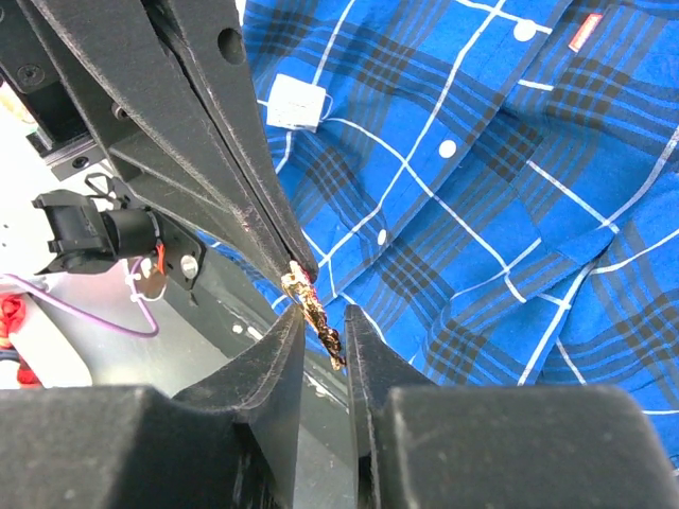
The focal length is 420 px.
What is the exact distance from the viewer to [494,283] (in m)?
0.273

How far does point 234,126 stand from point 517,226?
235 millimetres

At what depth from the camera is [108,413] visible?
3.3cm

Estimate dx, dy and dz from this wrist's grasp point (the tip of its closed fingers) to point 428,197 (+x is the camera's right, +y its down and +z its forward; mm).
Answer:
(70, -64, 164)

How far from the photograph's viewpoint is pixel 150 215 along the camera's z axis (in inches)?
20.94

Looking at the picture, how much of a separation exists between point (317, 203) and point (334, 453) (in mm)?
269

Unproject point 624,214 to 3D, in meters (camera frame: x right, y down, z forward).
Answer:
(0.159, -0.024, 0.233)

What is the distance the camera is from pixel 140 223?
0.513 metres

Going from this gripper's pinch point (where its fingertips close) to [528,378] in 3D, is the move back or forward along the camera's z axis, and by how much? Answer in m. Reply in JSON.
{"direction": "forward", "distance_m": 0.107}

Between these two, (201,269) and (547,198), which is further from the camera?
(201,269)

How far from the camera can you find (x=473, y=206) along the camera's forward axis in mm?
317

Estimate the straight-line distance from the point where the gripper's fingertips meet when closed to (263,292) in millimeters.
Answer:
296

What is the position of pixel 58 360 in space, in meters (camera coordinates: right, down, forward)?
(-0.469, 0.171, 0.680)

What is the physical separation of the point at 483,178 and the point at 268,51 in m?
0.204

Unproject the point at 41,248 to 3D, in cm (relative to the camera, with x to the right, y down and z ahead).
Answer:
(-29.2, -0.8, 40.0)

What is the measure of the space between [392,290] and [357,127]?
143 millimetres

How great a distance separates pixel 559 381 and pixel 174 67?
11.53 inches

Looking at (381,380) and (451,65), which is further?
(451,65)

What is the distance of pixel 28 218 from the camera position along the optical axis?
402 millimetres

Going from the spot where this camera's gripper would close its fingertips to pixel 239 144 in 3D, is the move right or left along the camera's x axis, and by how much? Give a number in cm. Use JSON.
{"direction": "left", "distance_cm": 2.4}

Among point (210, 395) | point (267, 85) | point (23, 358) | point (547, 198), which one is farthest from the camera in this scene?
point (23, 358)

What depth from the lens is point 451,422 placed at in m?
0.032

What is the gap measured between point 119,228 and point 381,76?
0.355 meters

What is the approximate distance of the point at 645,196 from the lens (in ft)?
0.690

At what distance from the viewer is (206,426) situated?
0.045 meters

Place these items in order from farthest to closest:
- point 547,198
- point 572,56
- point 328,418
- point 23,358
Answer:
point 23,358 > point 328,418 > point 547,198 > point 572,56

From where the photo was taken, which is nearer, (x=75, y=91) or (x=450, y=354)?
(x=75, y=91)
